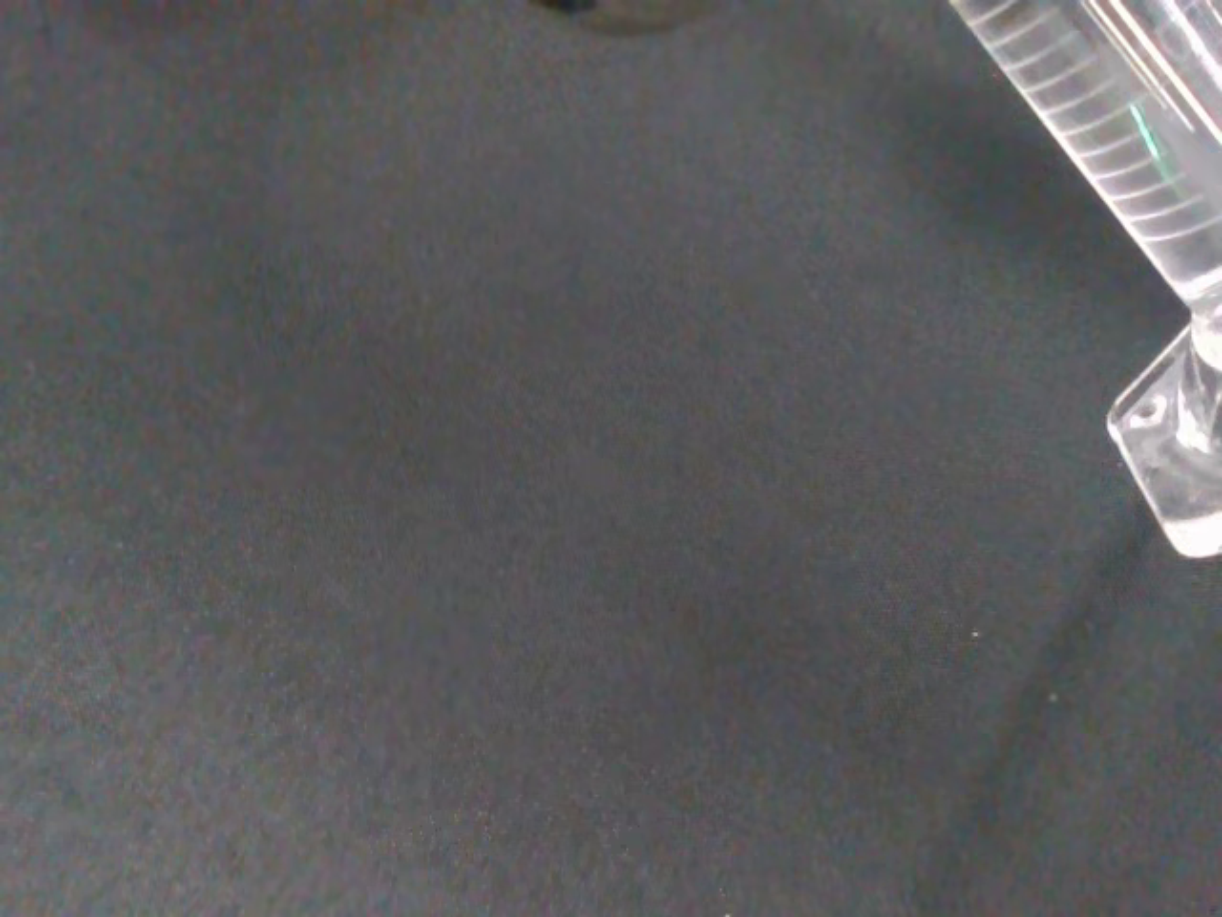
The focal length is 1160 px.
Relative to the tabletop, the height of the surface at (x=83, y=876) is 0 centimetres.
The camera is 22 centimetres above the tabletop.
